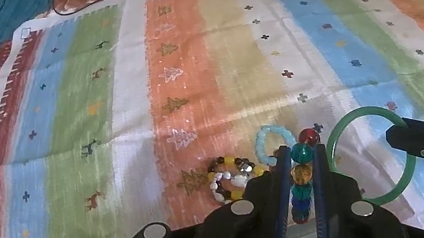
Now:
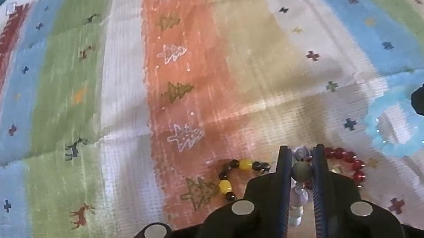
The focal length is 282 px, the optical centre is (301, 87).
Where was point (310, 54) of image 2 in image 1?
[285, 72]
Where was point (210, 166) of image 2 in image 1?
[201, 161]
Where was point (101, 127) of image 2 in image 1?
[113, 131]
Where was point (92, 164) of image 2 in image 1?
[104, 160]
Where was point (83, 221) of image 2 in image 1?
[94, 205]
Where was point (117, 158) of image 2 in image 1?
[126, 155]
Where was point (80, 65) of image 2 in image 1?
[94, 83]
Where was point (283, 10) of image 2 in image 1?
[265, 37]
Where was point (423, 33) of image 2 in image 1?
[391, 50]
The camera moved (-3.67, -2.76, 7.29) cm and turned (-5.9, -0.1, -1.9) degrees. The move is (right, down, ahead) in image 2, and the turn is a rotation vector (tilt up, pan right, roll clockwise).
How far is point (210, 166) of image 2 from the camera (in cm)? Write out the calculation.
Match in image 1: (201, 161)
Lens distortion: too large to triangulate
Estimated depth ≈ 28.2 cm
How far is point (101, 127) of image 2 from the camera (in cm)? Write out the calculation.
Match in image 1: (113, 131)
Lens distortion: too large to triangulate
Estimated depth ≈ 27.2 cm
